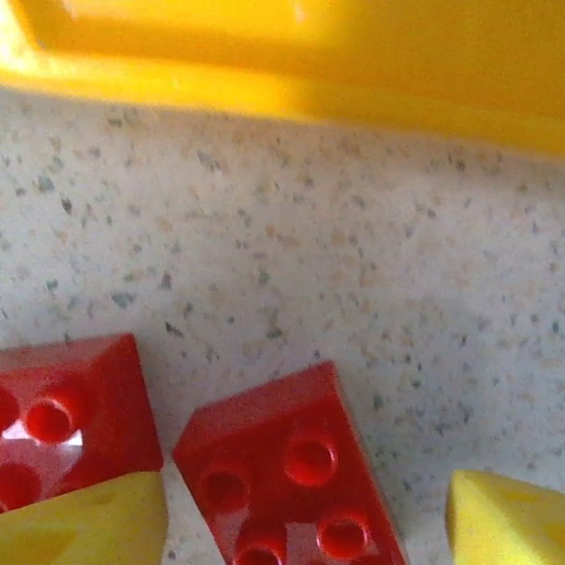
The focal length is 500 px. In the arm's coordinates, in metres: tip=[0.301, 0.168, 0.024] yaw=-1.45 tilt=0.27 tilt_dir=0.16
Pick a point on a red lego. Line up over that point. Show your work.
Red lego: pixel (290, 485)
Where the gripper would land: (305, 496)
Offset right in the picture: about -0.003 m
Offset up in the picture: about 0.004 m
Picture right, in the arm's axes = (cos(yaw), sin(yaw)) = (cos(-1.45), sin(-1.45)) = (0.121, -0.993)
Picture up, in the arm's axes = (-sin(yaw), cos(yaw)) = (0.993, 0.121)
Move = offset right * picture right + offset up * picture up = -0.003 * (0.121, -0.993) + 0.004 * (0.993, 0.121) = (0.004, 0.003) m
New position = tip + move = (0.301, 0.168) + (0.004, 0.003) = (0.305, 0.171) m
Distance to move = sqrt(0.004^2 + 0.003^2) = 0.005 m
Lined up before moving (within 0.02 m)? 0.005 < 0.02, so yes
